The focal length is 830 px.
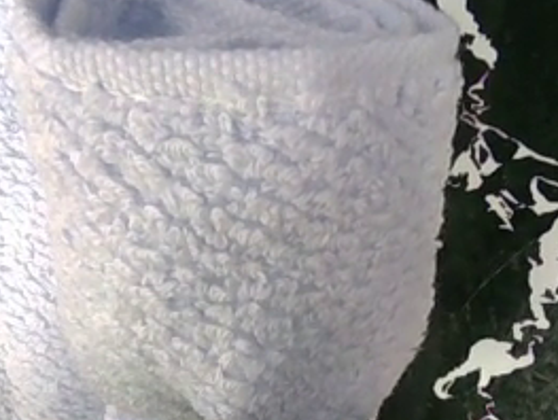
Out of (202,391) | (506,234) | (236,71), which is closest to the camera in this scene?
(236,71)

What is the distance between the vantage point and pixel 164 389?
0.13m

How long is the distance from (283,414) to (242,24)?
0.179ft

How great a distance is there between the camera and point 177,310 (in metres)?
0.12

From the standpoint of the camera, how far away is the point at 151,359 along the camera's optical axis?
0.12 metres

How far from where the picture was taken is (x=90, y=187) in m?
0.12

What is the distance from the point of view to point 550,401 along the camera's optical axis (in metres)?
0.16

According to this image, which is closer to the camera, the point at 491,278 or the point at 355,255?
the point at 355,255

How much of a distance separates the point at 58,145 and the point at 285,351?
1.64 inches

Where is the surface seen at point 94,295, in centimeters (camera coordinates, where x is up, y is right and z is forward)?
(-1.3, -2.7, 12.3)

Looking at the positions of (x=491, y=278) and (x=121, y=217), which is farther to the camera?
(x=491, y=278)

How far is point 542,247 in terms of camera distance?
143 mm

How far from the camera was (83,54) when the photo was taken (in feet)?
0.35

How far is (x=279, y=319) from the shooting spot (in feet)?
0.37

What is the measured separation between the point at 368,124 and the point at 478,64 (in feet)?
0.12

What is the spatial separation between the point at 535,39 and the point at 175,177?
0.192ft

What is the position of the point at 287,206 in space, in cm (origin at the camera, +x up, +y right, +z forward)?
(0.0, 0.1, 10.7)

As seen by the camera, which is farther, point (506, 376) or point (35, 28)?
point (506, 376)

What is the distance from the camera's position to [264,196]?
0.11 m

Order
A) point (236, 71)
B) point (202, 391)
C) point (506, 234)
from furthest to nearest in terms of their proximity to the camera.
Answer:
point (506, 234) > point (202, 391) > point (236, 71)

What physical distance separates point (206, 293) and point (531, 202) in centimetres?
5.9

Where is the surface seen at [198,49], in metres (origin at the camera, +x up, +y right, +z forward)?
(0.019, -0.010, 0.103)

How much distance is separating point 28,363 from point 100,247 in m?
0.07
